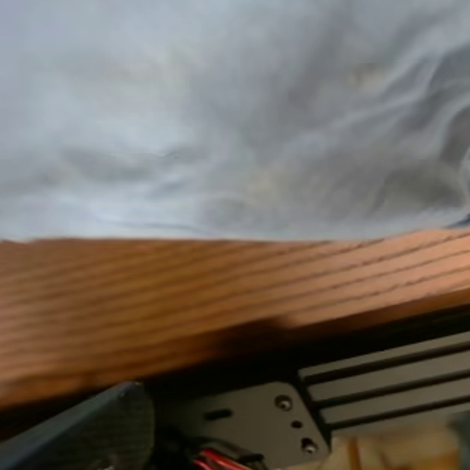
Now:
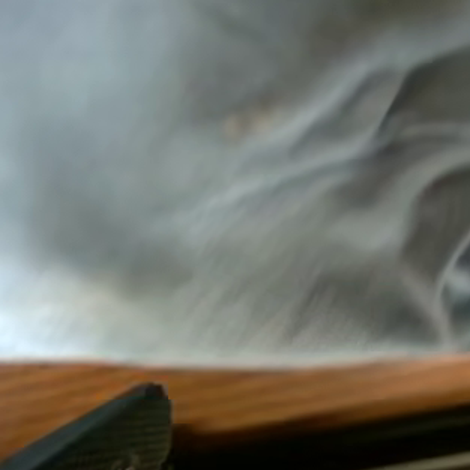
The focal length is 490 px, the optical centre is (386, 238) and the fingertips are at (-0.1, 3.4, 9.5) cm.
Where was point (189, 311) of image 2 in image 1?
[315, 194]
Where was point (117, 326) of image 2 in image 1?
[270, 206]
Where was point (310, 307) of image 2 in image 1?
[386, 190]
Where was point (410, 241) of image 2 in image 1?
[445, 147]
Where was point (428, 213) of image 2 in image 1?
[455, 131]
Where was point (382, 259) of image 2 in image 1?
[428, 159]
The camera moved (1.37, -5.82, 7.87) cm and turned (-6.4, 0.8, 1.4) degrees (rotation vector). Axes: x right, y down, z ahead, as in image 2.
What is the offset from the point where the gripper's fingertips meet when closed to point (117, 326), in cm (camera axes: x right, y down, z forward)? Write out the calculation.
Match in image 1: (270, 206)
Lens distortion: small
With the camera's turn undone = (270, 206) rotated by (6.4, -0.8, -1.4) degrees = (260, 153)
Disparity in y = 153 − 326 = -173 px
Pixels from centre = 153 − 238 = -85 px
Depth = (focal length × move down − pixels from centre × move ahead) / disparity = (490 × (-5.82) − (-85) × 7.87) / (-173) = (-2851.8 − (-668.95)) / (-173) = -2182.85 / (-173) = 12.6 cm
Right of the camera = (x − centre x) × depth / focal length = (117 − 386) × 12.6 / 490 = -6.9 cm
Down from the camera = (y − centre y) × depth / focal length = (326 − 238) × 12.6 / 490 = 2.3 cm
From the fingertips = (right, down, depth) − fingertips = (-6.9, 2.3, 12.6) − (-0.1, 3.4, 9.5) = (-6.8, -1.1, 3.1) cm
Between the fingers? no
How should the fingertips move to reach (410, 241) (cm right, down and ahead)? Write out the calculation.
Match in image 1: (445, 147)
Lens distortion: small
With the camera's turn undone = (445, 147) rotated by (6.4, -0.8, -1.4) degrees = (437, 88)
Disparity in y = 88 − 241 = -153 px
Pixels from centre = 88 − 238 = -150 px
Depth = (focal length × move down − pixels from centre × move ahead) / disparity = (490 × (-5.82) − (-150) × 7.87) / (-153) = (-2851.8 − (-1180.5)) / (-153) = -1671.3 / (-153) = 10.9 cm
Right of the camera = (x − centre x) × depth / focal length = (410 − 386) × 10.9 / 490 = 0.5 cm
Down from the camera = (y − centre y) × depth / focal length = (241 − 238) × 10.9 / 490 = 0.1 cm
From the fingertips = (right, down, depth) − fingertips = (0.5, 0.1, 10.9) − (-0.1, 3.4, 9.5) = (0.6, -3.3, 1.4) cm
Between the fingers? no
